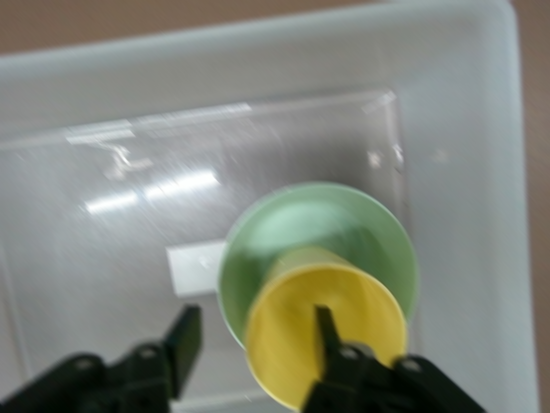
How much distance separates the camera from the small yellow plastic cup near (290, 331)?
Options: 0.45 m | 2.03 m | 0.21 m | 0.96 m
0.21 m
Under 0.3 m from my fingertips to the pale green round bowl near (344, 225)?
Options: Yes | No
Yes
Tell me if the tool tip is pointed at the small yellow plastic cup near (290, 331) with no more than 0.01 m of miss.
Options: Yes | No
No
